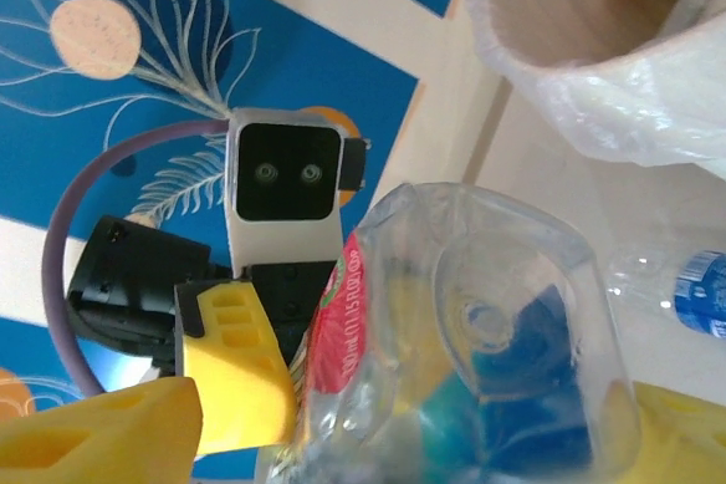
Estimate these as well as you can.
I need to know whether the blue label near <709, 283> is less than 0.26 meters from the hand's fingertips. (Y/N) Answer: N
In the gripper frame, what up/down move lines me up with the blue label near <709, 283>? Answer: down by 0.120 meters
